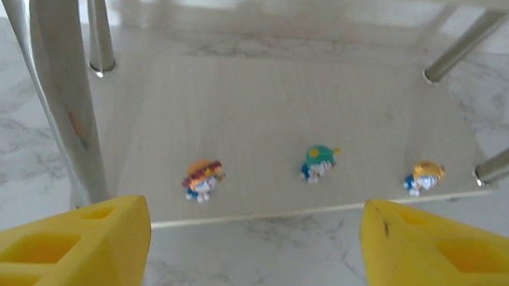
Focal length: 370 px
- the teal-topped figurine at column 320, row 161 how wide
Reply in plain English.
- Around 26mm, I'd say.
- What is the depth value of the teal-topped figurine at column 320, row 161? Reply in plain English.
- Roughly 365mm from the viewpoint.
